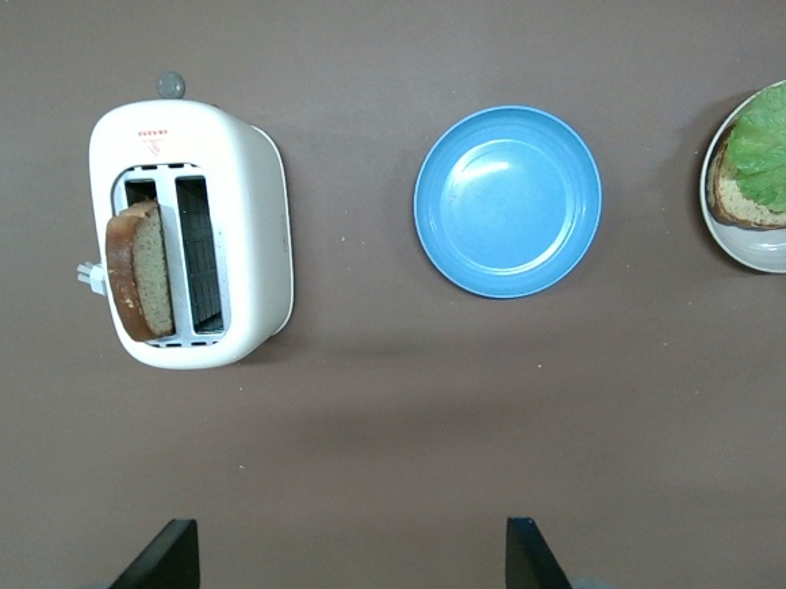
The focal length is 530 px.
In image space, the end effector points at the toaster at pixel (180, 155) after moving up.
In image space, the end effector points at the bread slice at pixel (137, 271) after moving up.
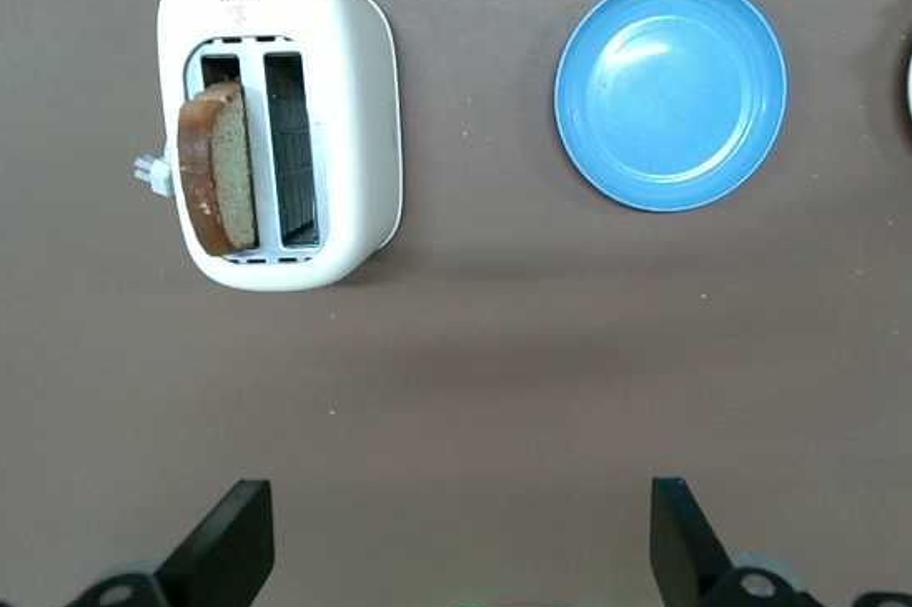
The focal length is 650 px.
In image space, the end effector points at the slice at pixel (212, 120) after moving up.
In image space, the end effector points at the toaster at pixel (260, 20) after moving up.
